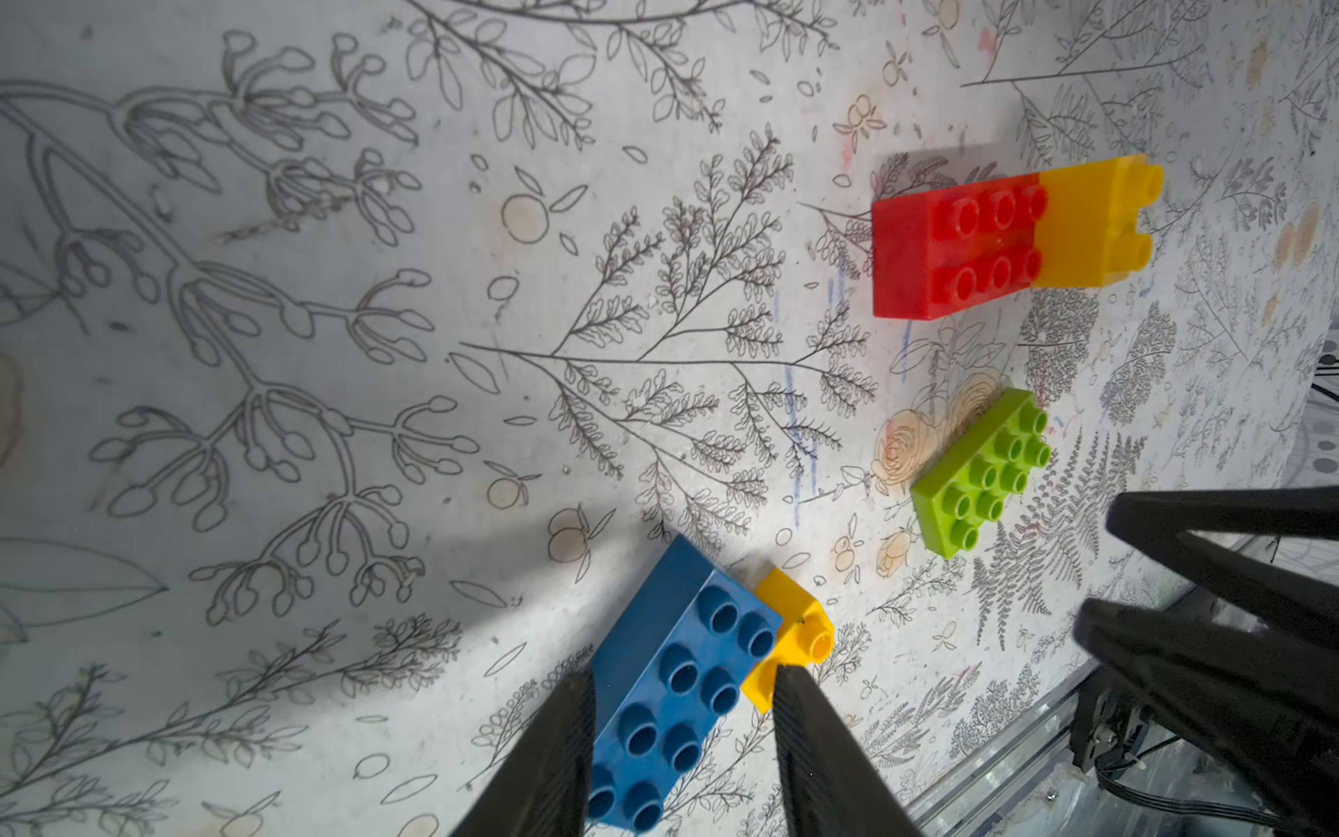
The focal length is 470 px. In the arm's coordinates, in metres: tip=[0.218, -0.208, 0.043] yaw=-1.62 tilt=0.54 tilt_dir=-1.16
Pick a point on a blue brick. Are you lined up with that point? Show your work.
Blue brick: pixel (681, 712)
Where the gripper would land: (632, 618)
Error right in the picture ~ 0.009 m
Error up in the picture ~ -0.023 m
Picture right, in the arm's axes = (cos(yaw), sin(yaw)) = (cos(-1.62), sin(-1.62)) = (-0.049, -0.999)
Picture up, in the arm's axes = (-sin(yaw), cos(yaw)) = (0.999, -0.049)
Move = error right * picture right + error up * picture up = 0.009 * (-0.049, -0.999) + (-0.023) * (0.999, -0.049) = (-0.023, -0.008) m
New position = tip + move = (0.218, -0.208) + (-0.023, -0.008) = (0.195, -0.216) m
Distance to move = sqrt((-0.023)**2 + (-0.008)**2) = 0.024 m
Lined up (within 0.02 m)? 0.024 >= 0.02, so no
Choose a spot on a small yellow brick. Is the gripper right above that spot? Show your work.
Small yellow brick: pixel (793, 635)
Where the gripper would land: (632, 618)
Error right in the picture ~ 0.045 m
Error up in the picture ~ -0.015 m
Picture right, in the arm's axes = (cos(yaw), sin(yaw)) = (cos(-1.62), sin(-1.62)) = (-0.049, -0.999)
Picture up, in the arm's axes = (-sin(yaw), cos(yaw)) = (0.999, -0.049)
Move = error right * picture right + error up * picture up = 0.045 * (-0.049, -0.999) + (-0.015) * (0.999, -0.049) = (-0.017, -0.044) m
New position = tip + move = (0.218, -0.208) + (-0.017, -0.044) = (0.201, -0.252) m
Distance to move = sqrt((-0.017)**2 + (-0.044)**2) = 0.047 m
Lined up (within 0.02 m)? 0.047 >= 0.02, so no
